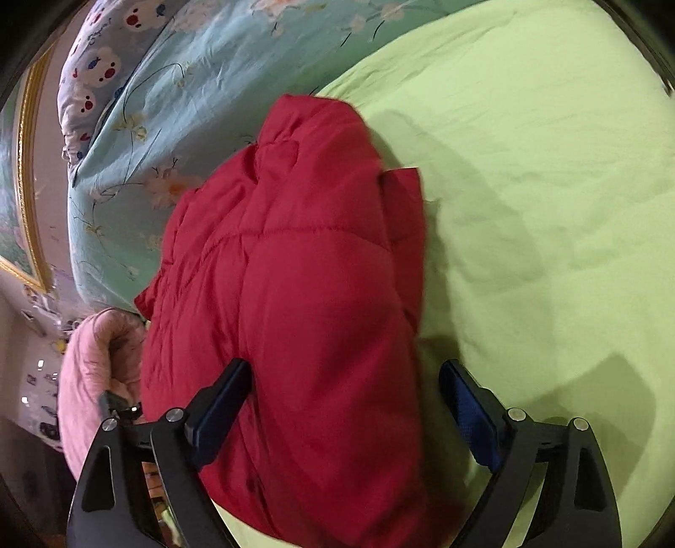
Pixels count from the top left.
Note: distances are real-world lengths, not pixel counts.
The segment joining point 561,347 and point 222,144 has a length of 0.397 m.
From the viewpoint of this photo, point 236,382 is 0.094 m away.
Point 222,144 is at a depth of 0.289 m.
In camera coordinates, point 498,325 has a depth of 0.098 m.
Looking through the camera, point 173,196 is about 0.343 m away.
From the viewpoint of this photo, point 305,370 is 0.082 m away.
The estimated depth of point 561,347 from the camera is 0.074 m.
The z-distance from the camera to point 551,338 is 0.079 m.
